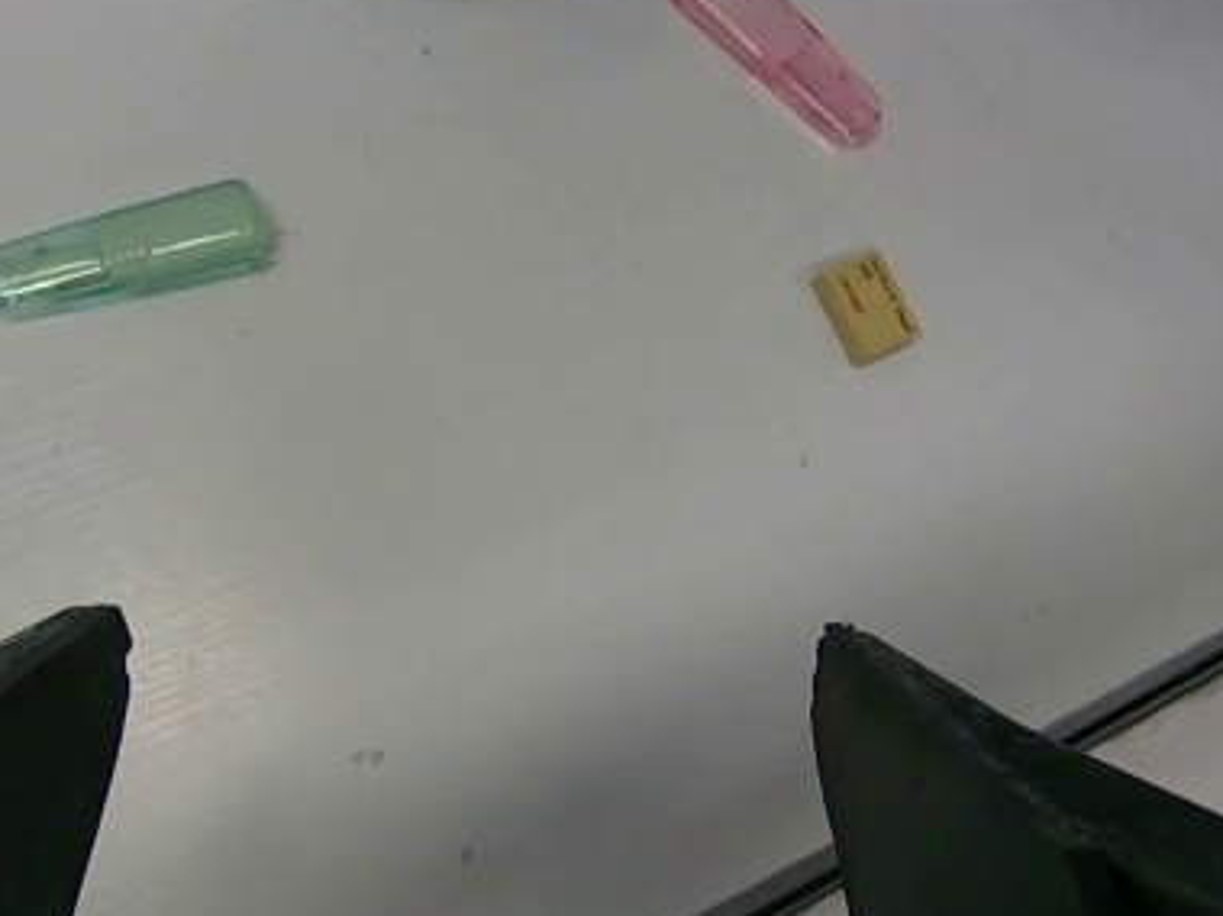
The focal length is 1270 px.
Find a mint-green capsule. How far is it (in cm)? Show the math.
Position in the image: (124, 253)
Opposite edges: (113, 211), (134, 299)
Apparent span = √((134 − 113)² + (299 − 211)²) = 90 px
Actual span ≈ 2.6 cm
Distance = focal length × actual span ÷ apparent span = 1270 × 2.6 ÷ 90 = 36.7 cm
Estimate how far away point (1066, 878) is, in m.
0.078
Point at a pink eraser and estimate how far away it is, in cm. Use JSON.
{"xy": [776, 43], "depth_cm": 41.8}
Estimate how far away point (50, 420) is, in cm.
36.6
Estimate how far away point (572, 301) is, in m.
0.400
